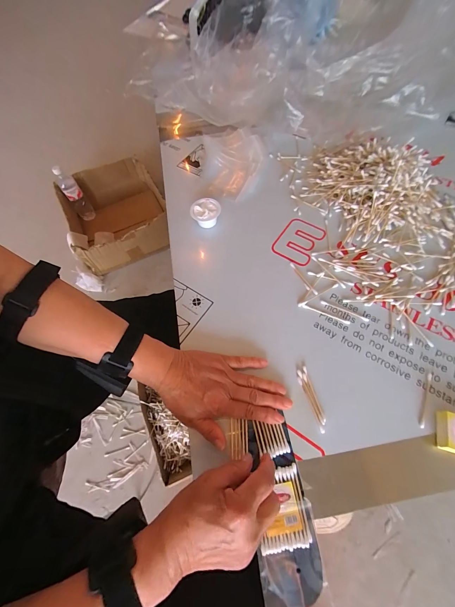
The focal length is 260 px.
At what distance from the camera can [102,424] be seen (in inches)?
29.26

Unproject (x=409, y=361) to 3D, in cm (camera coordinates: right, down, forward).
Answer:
(24.9, 8.0, 35.1)

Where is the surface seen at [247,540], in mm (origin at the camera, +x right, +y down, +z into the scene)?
(17, 204, 221)

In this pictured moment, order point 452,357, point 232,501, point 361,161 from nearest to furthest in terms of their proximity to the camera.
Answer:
point 232,501 < point 452,357 < point 361,161

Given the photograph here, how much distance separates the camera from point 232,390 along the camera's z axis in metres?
0.32

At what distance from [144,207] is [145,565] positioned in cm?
122.2

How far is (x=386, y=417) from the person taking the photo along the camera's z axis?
12.70 inches

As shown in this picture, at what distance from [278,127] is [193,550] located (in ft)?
2.33

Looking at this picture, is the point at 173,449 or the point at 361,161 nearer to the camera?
the point at 361,161

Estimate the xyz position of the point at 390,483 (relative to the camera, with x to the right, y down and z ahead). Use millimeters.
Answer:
(185, 205, 292)

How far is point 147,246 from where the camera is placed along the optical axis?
38.44 inches

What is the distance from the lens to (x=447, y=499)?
617 millimetres

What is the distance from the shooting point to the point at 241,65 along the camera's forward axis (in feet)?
2.07

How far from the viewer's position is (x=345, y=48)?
1.841ft

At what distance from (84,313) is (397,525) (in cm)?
84.3

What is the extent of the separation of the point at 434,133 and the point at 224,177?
0.46m

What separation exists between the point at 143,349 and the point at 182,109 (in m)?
0.63

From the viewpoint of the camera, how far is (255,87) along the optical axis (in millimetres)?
529

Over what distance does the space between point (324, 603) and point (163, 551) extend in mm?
176

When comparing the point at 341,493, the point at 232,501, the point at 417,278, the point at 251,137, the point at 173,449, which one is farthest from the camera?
the point at 173,449

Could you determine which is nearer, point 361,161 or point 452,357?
point 452,357

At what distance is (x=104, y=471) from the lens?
2.270 ft
